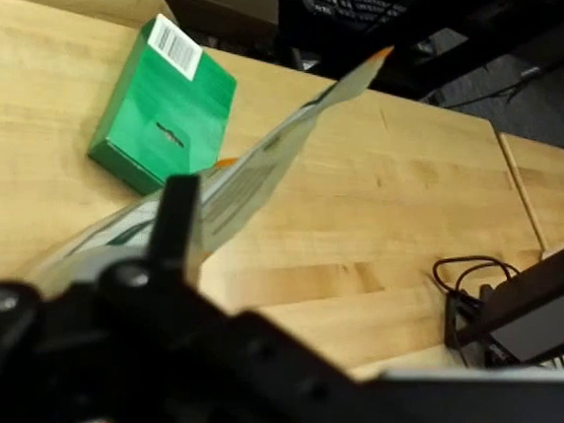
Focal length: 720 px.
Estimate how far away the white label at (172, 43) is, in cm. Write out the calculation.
Physical size ≈ 4.1 cm
Opposite edges: (153, 27), (197, 65)
Size in the image = √((197 − 153)² + (65 − 27)²) = 58 px
Distance = focal length × physical size ÷ size in the image = 720 × 4.1 ÷ 58 = 50.9 cm
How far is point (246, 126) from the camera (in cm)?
57.4
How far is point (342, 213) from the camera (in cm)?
61.8
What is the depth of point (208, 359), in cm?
8.7
